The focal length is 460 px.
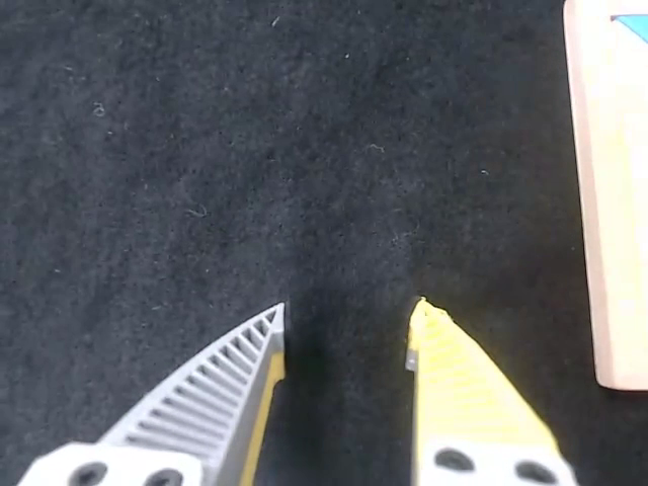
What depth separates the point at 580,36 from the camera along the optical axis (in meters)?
0.138

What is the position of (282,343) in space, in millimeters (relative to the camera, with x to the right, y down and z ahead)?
(-8, 26, 114)

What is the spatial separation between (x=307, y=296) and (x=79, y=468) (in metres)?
0.080

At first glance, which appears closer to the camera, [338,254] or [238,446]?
[238,446]

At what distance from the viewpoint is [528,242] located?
0.139 metres

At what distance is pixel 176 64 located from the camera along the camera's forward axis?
150 millimetres

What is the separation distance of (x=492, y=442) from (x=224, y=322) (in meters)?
0.085

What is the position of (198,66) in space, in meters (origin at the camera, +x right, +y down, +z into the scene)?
(-0.037, -0.055, 0.150)

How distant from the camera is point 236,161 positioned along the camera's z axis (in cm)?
14.5

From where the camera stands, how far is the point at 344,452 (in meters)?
0.134

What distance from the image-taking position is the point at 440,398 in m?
0.090

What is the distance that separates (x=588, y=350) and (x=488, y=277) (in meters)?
0.035

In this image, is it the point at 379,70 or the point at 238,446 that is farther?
the point at 379,70

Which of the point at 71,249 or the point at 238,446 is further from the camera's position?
the point at 71,249

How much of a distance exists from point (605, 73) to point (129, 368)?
0.166m

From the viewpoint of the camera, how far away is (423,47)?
14.7 cm

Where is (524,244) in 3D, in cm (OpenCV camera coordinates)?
(6.4, 0.2, 13.9)

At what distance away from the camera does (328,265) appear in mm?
141

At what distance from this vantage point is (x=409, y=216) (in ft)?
0.464

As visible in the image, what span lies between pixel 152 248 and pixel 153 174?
0.077ft

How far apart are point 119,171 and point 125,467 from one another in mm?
101
